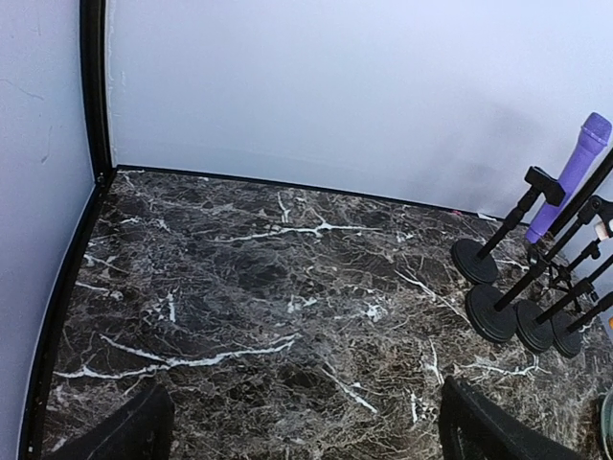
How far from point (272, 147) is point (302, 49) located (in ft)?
0.575

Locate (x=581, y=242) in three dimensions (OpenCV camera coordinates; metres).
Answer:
(0.849, 0.035, 0.730)

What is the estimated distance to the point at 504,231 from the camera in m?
0.496

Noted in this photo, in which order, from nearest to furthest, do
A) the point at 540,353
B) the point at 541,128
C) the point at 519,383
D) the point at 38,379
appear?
the point at 38,379 < the point at 519,383 < the point at 540,353 < the point at 541,128

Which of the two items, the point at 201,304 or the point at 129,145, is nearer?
the point at 201,304

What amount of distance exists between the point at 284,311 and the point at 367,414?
16.2 centimetres

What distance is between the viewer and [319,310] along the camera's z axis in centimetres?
41.9

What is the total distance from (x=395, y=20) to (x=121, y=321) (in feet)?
1.775

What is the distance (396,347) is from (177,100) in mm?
480

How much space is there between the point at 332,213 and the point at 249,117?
0.211m

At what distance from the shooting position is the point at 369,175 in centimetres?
61.1

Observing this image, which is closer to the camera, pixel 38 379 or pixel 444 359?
pixel 38 379

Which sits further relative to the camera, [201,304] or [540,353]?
[540,353]

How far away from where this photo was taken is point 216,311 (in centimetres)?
37.9

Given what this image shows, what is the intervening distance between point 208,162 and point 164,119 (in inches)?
4.33

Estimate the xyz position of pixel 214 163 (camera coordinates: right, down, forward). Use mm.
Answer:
(-147, -118, 551)

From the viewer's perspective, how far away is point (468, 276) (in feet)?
1.741

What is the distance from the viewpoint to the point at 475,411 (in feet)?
0.225

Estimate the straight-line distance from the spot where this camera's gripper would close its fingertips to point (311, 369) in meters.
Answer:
0.288

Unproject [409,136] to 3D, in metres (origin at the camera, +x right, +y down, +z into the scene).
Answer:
(0.200, -0.171, 0.554)

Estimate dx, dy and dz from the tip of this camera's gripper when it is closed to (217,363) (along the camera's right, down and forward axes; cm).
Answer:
(-9.1, 9.1, 24.3)

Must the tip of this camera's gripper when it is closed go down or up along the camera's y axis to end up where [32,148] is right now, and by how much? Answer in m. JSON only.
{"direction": "up", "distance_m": 0.150}

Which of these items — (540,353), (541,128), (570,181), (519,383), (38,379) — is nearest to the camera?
(38,379)

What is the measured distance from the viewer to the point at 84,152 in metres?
0.442

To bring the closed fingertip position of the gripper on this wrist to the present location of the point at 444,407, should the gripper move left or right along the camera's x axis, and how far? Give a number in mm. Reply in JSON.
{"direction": "right", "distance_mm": 44}

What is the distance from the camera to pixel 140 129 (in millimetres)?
483

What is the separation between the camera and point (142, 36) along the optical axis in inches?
14.73
